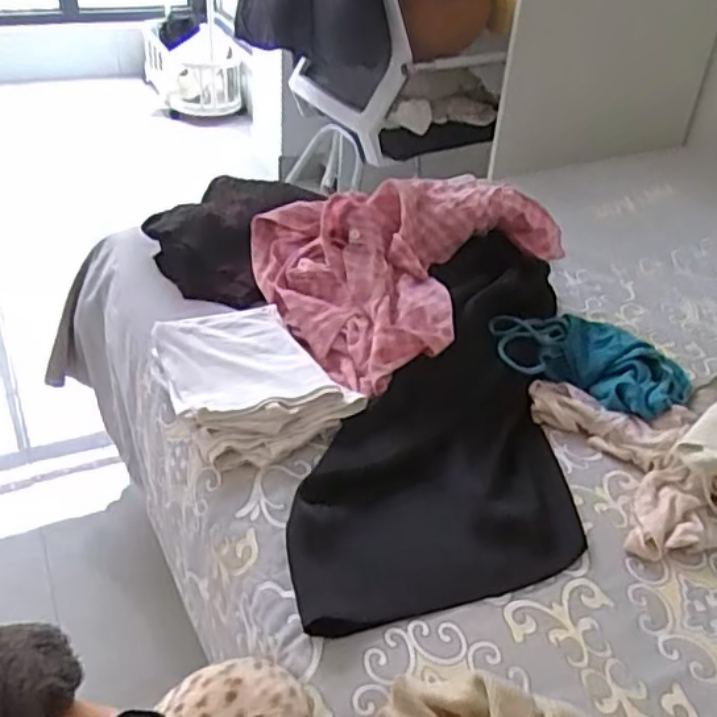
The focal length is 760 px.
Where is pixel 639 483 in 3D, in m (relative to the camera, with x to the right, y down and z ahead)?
(0.302, 0.133, 0.814)

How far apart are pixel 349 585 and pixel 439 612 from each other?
81 mm

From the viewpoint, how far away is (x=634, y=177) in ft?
4.865

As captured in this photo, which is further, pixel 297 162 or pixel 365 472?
pixel 297 162

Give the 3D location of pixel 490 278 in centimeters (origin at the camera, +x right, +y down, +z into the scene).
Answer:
(17.1, -10.3, 98.1)

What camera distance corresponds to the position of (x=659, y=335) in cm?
107.6

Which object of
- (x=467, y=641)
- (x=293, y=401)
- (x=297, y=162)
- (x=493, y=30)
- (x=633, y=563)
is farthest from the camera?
(x=297, y=162)

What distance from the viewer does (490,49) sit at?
1702 millimetres

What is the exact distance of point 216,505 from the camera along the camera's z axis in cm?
77.7

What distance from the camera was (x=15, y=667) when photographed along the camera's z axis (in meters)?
0.348

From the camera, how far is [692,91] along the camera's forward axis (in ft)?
6.371

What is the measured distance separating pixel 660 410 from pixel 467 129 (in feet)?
3.565

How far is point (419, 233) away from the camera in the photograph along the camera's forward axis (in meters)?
1.022

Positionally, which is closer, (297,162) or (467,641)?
(467,641)

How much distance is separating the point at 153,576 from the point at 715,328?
3.960ft

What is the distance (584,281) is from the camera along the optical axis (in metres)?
1.183

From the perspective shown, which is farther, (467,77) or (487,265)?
(467,77)

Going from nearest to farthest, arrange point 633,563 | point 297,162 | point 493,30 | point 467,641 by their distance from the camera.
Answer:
1. point 467,641
2. point 633,563
3. point 493,30
4. point 297,162

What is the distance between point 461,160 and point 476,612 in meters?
1.335

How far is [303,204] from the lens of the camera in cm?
110.4

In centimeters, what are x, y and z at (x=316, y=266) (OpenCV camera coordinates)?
(-5.5, -12.1, 100.3)

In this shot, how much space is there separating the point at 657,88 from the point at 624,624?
159.9cm

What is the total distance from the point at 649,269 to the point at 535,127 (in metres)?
0.669
